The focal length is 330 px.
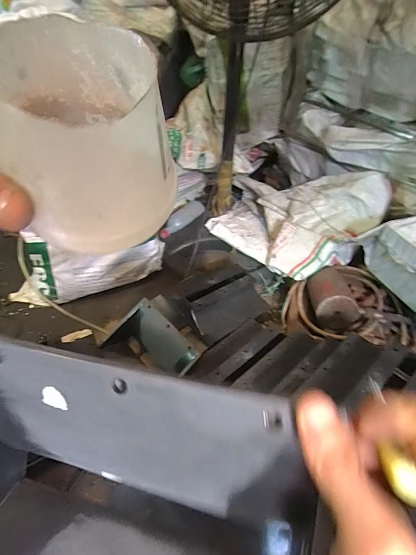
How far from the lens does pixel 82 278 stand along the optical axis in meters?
1.007

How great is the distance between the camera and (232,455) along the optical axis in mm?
177

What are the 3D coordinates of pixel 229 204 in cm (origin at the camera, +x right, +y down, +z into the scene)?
(7.8, -26.8, 122.2)

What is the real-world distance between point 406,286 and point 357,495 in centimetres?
88.8

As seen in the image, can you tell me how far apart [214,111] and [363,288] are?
2.937ft

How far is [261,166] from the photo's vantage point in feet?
5.512

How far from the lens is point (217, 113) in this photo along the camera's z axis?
1.336m

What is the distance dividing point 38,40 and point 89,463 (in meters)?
0.252

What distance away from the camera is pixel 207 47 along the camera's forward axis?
49.96 inches

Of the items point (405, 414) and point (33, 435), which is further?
point (33, 435)

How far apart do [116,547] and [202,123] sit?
143.5 cm

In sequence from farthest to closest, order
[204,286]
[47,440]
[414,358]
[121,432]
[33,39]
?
[204,286], [414,358], [47,440], [121,432], [33,39]

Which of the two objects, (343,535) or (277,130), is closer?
(343,535)

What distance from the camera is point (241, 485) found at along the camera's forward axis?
0.180 m

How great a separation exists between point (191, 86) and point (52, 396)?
1.619 metres

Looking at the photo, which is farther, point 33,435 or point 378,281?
point 378,281

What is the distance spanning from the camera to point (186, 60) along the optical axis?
55.47 inches

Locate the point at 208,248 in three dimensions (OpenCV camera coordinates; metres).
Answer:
(0.001, -0.104, 1.208)

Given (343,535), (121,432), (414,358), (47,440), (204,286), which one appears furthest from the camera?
(204,286)

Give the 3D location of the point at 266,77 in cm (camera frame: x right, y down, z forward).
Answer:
(21.1, -72.5, 120.9)

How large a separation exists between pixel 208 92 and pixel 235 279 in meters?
0.853

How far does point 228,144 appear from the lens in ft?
3.484

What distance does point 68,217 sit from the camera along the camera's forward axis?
14.7 cm
